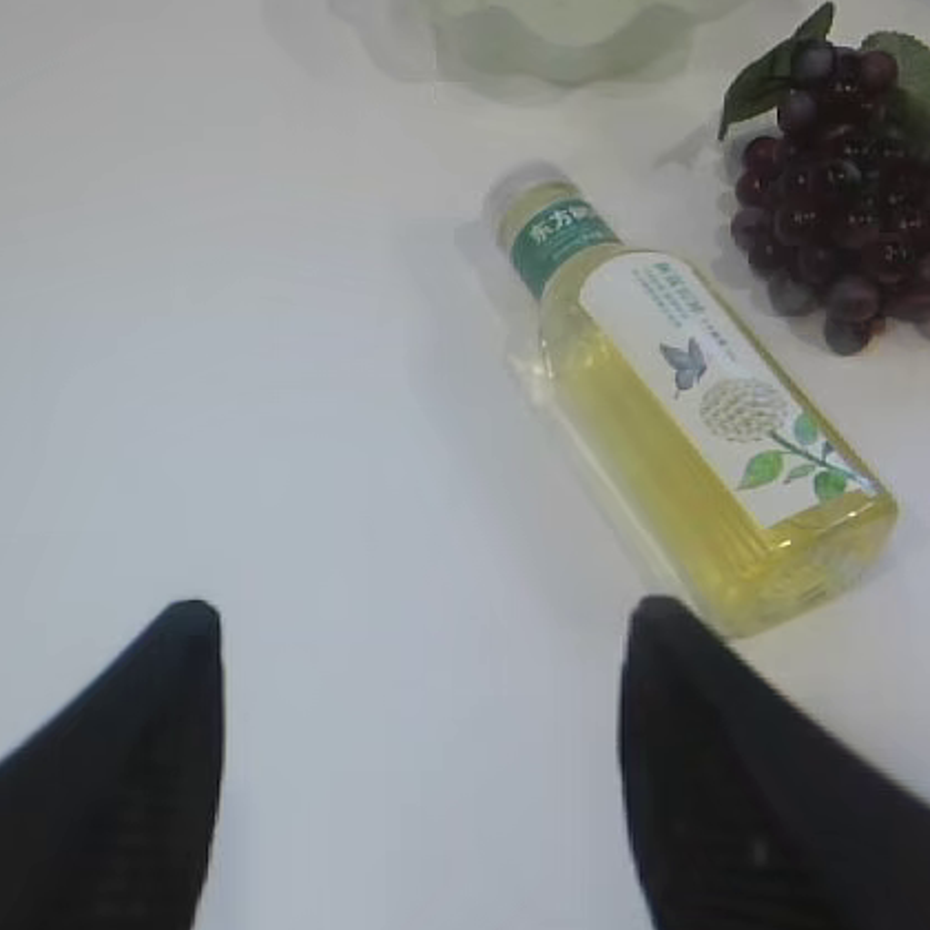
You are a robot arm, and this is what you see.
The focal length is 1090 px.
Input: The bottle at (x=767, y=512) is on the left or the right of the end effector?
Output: Hmm, right.
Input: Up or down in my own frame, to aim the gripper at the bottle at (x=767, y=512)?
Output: The gripper should go down.
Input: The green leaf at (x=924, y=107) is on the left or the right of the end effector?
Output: Hmm, right.
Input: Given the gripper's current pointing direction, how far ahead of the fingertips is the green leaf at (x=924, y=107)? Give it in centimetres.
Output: The green leaf at (x=924, y=107): 38.5 centimetres.
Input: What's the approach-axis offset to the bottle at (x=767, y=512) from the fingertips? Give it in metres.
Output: 0.197 metres from the fingertips.
